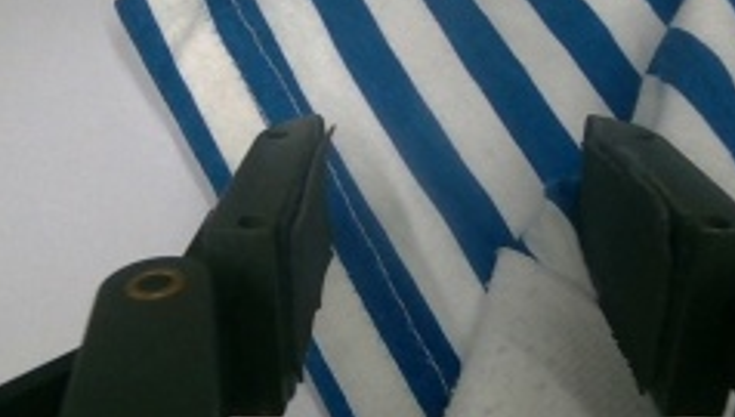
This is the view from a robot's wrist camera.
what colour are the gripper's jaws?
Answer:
dark, almost black
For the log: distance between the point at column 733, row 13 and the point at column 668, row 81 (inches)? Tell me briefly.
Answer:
It's about 1 in.
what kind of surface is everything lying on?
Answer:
a plain, pale surface
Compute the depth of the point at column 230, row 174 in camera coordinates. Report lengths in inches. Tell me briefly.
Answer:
It's 5 in away.
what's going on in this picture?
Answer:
a gripper with two dark jaws is held open over some striped fabric, with a paler textured piece of material between the jaws.
